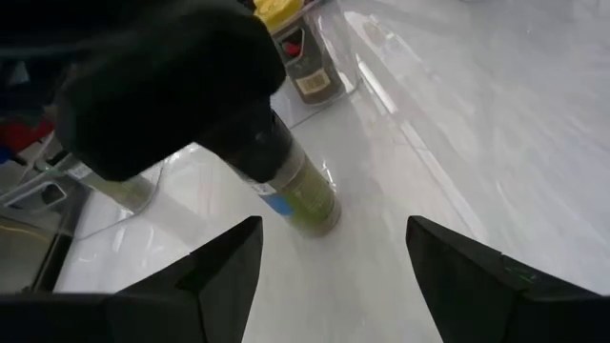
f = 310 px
Is point x=345, y=308 or point x=388, y=148 the nearer one? -> point x=345, y=308
Please compute the straight-line distance between point x=127, y=280 and point x=243, y=71. Measure in mm. -> 332 millimetres
From the camera, how far is point x=243, y=71 in mm? -> 75 millimetres
